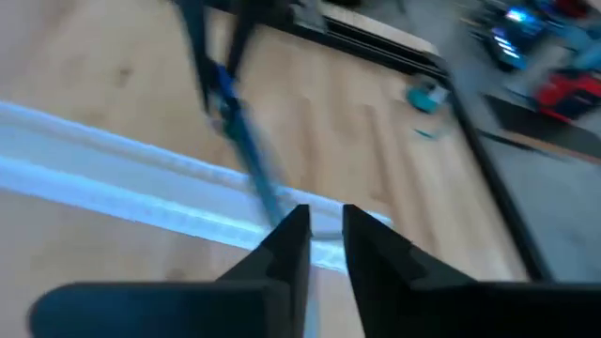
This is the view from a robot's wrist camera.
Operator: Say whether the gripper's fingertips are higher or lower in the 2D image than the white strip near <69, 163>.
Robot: lower
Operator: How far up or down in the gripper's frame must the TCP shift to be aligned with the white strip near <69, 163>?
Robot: down by 0.032 m
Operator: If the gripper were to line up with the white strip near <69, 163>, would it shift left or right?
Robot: left
